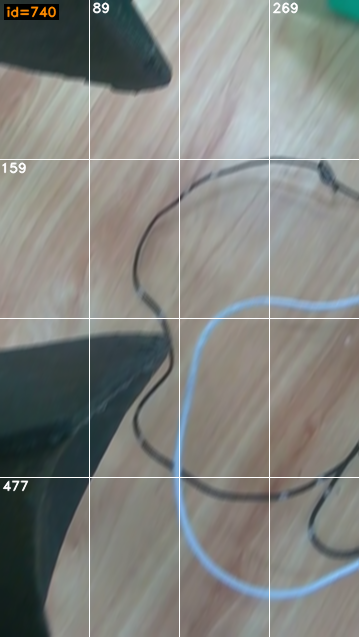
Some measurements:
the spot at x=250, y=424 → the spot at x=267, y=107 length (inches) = 5.0
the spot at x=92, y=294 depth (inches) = 8.7
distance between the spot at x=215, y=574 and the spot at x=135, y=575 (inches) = 1.1
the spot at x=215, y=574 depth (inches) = 7.8
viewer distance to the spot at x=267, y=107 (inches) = 8.5
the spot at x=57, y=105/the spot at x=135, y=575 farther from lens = spot at x=57, y=105
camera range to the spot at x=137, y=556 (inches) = 8.1
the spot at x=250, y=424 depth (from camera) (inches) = 7.9
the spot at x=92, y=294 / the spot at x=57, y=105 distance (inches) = 3.5
